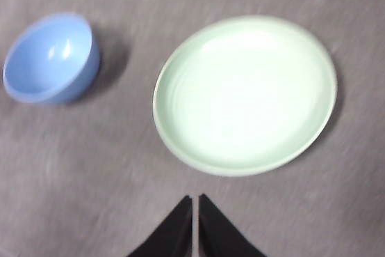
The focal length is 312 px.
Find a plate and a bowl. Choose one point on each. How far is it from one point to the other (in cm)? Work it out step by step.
Plate: pixel (244, 94), depth ≈ 37.1 cm
Bowl: pixel (51, 59), depth ≈ 46.6 cm
Gap across the image ≈ 27.9 cm
Depth gap = 46.6 − 37.1 = 9.5 cm
Distance = √(gap across the image² + depth gap²) = √(27.9² + 9.5²) = 29.5 cm
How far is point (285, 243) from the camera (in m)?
0.295
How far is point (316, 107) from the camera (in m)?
0.332
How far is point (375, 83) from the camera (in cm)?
33.7
